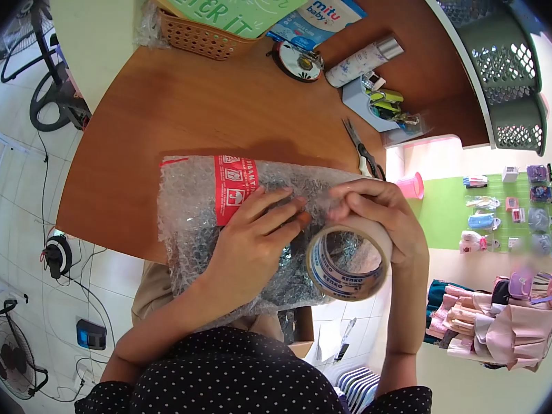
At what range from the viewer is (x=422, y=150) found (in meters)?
1.674

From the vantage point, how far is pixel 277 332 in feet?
1.207

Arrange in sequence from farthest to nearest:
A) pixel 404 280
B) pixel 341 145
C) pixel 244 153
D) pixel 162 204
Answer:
pixel 341 145
pixel 244 153
pixel 404 280
pixel 162 204

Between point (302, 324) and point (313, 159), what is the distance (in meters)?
0.726

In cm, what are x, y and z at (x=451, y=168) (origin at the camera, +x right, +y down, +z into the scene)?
(153.8, -35.2, 136.5)

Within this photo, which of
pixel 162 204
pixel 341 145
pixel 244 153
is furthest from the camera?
pixel 341 145

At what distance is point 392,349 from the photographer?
23.9 cm

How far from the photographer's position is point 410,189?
1.586 metres

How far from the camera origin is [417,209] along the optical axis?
1.637m

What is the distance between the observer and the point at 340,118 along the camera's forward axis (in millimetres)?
417

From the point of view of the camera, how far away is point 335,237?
9.99 inches

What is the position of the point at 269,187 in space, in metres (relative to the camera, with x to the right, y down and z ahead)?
(-0.007, -0.021, 0.231)

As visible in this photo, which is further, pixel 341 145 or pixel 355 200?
pixel 341 145

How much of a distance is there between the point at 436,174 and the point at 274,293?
6.661 ft

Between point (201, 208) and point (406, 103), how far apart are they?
0.523 m

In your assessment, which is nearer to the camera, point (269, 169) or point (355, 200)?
point (355, 200)

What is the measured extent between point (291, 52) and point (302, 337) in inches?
37.79

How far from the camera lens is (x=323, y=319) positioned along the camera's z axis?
129.3 centimetres

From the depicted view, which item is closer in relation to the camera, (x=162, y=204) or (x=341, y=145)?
(x=162, y=204)

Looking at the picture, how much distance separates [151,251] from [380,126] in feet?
1.782

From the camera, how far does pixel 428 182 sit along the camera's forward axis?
167.5cm

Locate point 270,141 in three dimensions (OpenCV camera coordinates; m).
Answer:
(-0.009, -0.105, 0.330)

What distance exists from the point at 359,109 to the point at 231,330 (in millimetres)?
509
